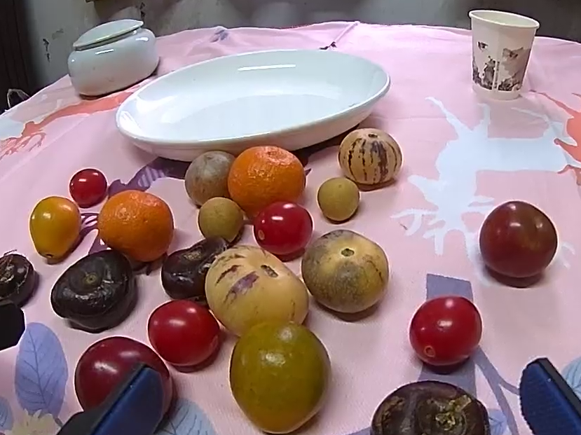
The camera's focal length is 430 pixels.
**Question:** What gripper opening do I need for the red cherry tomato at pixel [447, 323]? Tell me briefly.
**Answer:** 1.2 in, roughly.

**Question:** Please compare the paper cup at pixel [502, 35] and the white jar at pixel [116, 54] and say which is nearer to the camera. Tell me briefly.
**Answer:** The paper cup, it seems.

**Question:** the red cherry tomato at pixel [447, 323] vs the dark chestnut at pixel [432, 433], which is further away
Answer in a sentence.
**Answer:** That would be the red cherry tomato.

